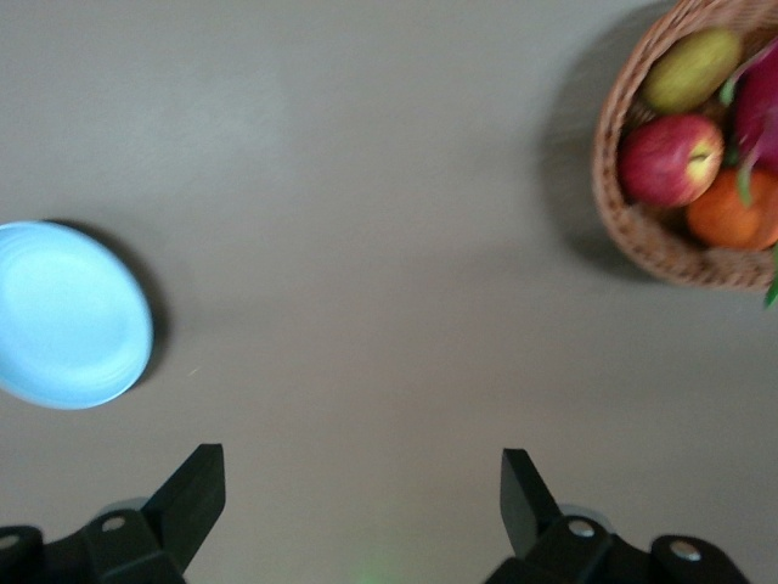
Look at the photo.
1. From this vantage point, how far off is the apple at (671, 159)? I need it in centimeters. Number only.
35.7
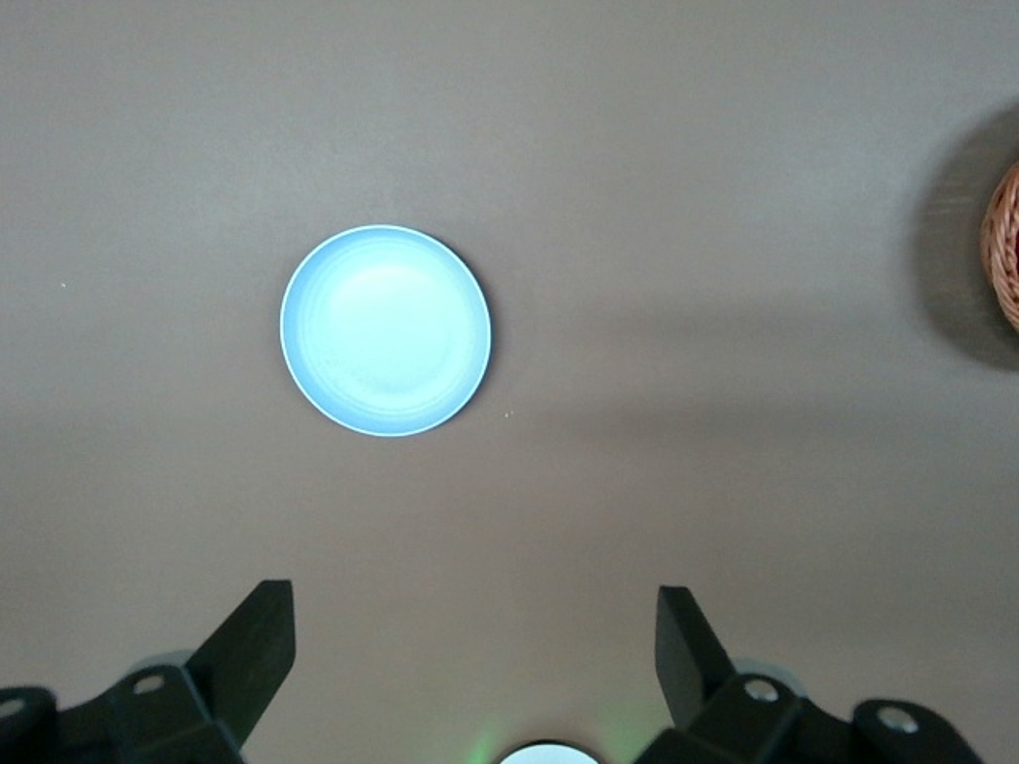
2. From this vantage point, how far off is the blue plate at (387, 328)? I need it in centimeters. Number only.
59.4
